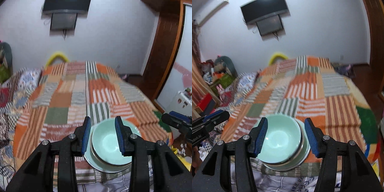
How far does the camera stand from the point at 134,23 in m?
1.37

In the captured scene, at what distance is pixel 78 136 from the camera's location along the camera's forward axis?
8.1 cm

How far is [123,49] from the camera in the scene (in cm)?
172.0

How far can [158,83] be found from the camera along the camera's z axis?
1812 millimetres

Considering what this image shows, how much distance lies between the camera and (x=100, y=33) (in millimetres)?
1366

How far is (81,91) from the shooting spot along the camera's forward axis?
0.53m

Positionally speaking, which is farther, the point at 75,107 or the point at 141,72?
the point at 141,72

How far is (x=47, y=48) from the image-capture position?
3.966ft

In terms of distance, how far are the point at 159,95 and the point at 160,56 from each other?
3.450 feet

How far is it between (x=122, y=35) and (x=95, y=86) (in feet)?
5.15

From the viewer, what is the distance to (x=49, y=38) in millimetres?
1126

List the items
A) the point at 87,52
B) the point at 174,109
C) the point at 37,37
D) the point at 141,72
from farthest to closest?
the point at 141,72
the point at 87,52
the point at 37,37
the point at 174,109

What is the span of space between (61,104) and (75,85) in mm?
222

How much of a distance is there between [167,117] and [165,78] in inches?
55.93

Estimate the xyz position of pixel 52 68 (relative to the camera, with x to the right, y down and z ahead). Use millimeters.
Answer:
(-427, -260, 790)

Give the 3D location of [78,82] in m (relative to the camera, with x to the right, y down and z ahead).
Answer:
(-0.124, -0.096, 0.657)

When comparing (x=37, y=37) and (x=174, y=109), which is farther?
(x=37, y=37)

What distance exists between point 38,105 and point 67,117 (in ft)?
0.62

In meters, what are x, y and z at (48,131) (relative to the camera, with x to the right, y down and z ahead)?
(-0.193, 0.142, 0.313)

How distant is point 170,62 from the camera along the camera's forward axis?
952 mm

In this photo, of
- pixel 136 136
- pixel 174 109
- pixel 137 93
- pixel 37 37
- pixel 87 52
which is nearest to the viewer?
pixel 136 136

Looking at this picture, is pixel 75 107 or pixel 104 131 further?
pixel 75 107

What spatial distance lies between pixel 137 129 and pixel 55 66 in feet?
2.82
